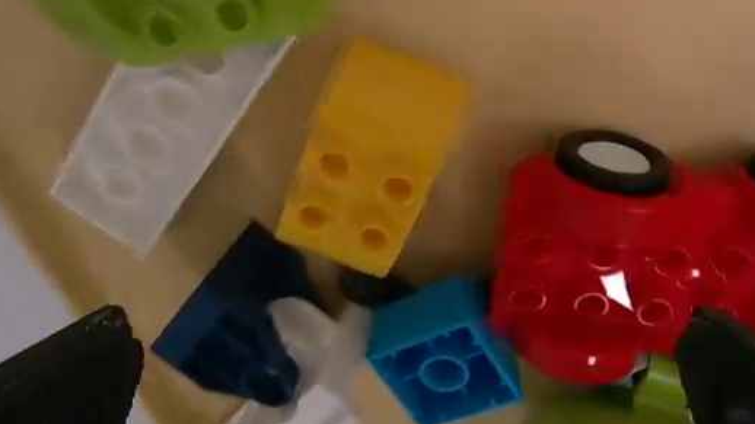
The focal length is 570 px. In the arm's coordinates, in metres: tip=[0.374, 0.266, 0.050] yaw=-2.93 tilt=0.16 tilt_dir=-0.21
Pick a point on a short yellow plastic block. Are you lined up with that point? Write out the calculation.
Short yellow plastic block: pixel (378, 144)
Spot straight below the gripper: (434, 198)
Gap right in the picture ≈ -0.013 m
Gap up in the picture ≈ 0.014 m
Picture right, in the arm's axes = (cos(yaw), sin(yaw)) = (cos(-2.93), sin(-2.93)) = (-0.978, -0.210)
Picture up, in the arm's axes = (-sin(yaw), cos(yaw)) = (0.210, -0.978)
Move = gap right × picture right + gap up × picture up = -0.013 × (-0.978, -0.210) + 0.014 × (0.210, -0.978) = (0.016, -0.011) m
Goal = tip + move = (0.374, 0.266) + (0.016, -0.011) = (0.390, 0.255) m
Length of the move = √(0.016² + (-0.011)²) = 0.019 m
Lined up (within 0.02 m)? 0.019 < 0.02, so yes
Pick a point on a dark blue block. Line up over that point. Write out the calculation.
Dark blue block: pixel (236, 319)
Spot straight below the gripper: (434, 198)
Gap right in the picture ≈ -0.049 m
Gap up in the picture ≈ -0.033 m
Picture right, in the arm's axes = (cos(yaw), sin(yaw)) = (cos(-2.93), sin(-2.93)) = (-0.978, -0.210)
Picture up, in the arm's axes = (-sin(yaw), cos(yaw)) = (0.210, -0.978)
Move = gap right × picture right + gap up × picture up = -0.049 × (-0.978, -0.210) + (-0.033) × (0.210, -0.978) = (0.041, 0.043) m
Goal = tip + move = (0.374, 0.266) + (0.041, 0.043) = (0.415, 0.309) m
Length of the move = √(0.041² + 0.043²) = 0.059 m
Lined up before moving (within 0.02 m)? 0.059 ≥ 0.02, so no
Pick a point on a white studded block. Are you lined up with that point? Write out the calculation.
White studded block: pixel (163, 136)
Spot straight below the gripper: (434, 198)
Gap right in the picture ≈ -0.071 m
Gap up in the picture ≈ 0.010 m
Picture right, in the arm's axes = (cos(yaw), sin(yaw)) = (cos(-2.93), sin(-2.93)) = (-0.978, -0.210)
Picture up, in the arm's axes = (-sin(yaw), cos(yaw)) = (0.210, -0.978)
Move = gap right × picture right + gap up × picture up = -0.071 × (-0.978, -0.210) + 0.010 × (0.210, -0.978) = (0.072, 0.005) m
Goal = tip + move = (0.374, 0.266) + (0.072, 0.005) = (0.446, 0.271) m
Length of the move = √(0.072² + 0.005²) = 0.072 m
Lined up (within 0.02 m)? 0.072 ≥ 0.02, so no
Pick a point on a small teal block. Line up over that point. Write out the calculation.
Small teal block: pixel (443, 354)
Spot straight below the gripper: (434, 198)
Gap right in the picture ≈ 0.004 m
Gap up in the picture ≈ -0.043 m
Picture right, in the arm's axes = (cos(yaw), sin(yaw)) = (cos(-2.93), sin(-2.93)) = (-0.978, -0.210)
Picture up, in the arm's axes = (-sin(yaw), cos(yaw)) = (0.210, -0.978)
Move = gap right × picture right + gap up × picture up = 0.004 × (-0.978, -0.210) + (-0.043) × (0.210, -0.978) = (-0.013, 0.041) m
Goal = tip + move = (0.374, 0.266) + (-0.013, 0.041) = (0.361, 0.307) m
Length of the move = √((-0.013)² + 0.041²) = 0.043 m
Lined up before moving (within 0.02 m)? 0.043 ≥ 0.02, so no
